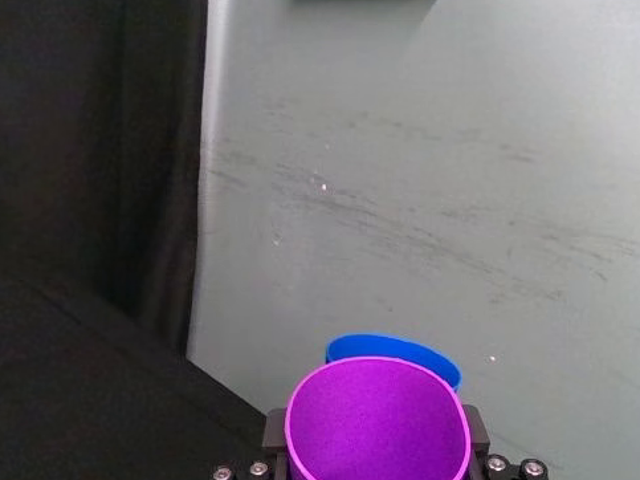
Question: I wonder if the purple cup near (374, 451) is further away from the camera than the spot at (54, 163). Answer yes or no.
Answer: No

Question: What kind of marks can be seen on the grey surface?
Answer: Dark scuffs and streaks

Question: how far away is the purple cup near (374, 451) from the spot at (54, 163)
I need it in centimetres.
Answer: 79.5 cm

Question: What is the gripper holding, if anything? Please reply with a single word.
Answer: Cup

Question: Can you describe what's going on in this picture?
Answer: A gripper at the bottom of the view has a purple cup between its jaws, with the rim of a blue cup showing just behind it. They are above a plain grey surface with some scuffs and specks. Black fabric covers the left side of the scene.

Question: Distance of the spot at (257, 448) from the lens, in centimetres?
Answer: 44.5 cm

